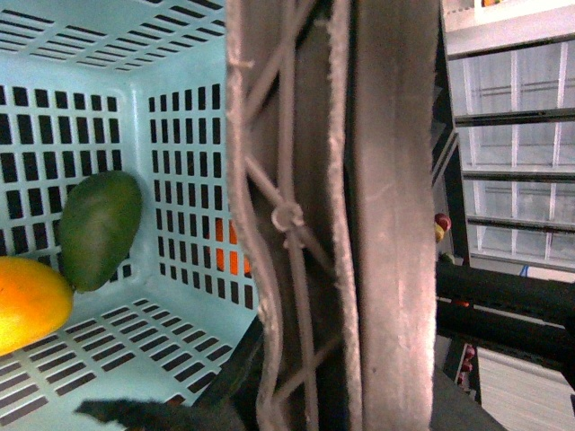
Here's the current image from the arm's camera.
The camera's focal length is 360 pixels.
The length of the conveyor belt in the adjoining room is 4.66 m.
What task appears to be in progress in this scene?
A gripper appears to be moving produce items into or out of a basket.
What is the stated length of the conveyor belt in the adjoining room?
The stated length of the conveyor belt is 4.66 m.
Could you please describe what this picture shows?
A large greyish-brown gripper finger fills the centre of the view, with a pale teal perforated basket holding a yellow and a dark green item on the left and metal shelving on the right.
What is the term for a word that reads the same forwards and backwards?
A palindrome
What is the depth value of the surface at (52, 368)? Measure in inches. Roughly is fine. Reply in plain English.
Somewhere near 10 in.
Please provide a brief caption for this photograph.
Gripper beside a basket of produce
